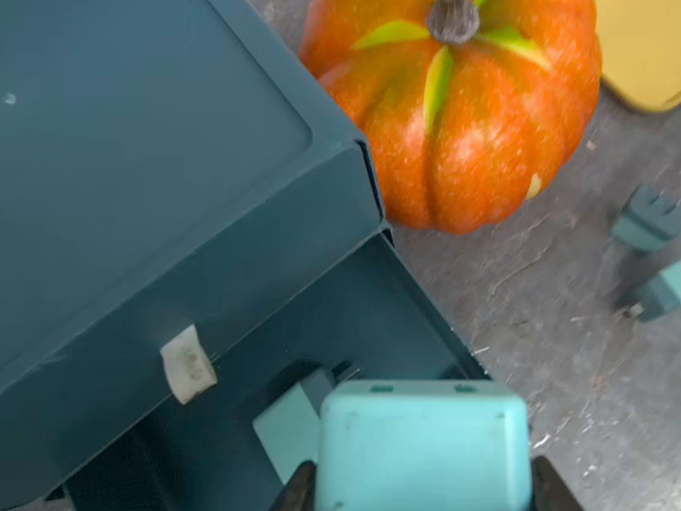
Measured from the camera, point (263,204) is 14.6cm away.
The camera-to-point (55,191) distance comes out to 16.3cm.
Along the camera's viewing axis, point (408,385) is 8.6cm out.
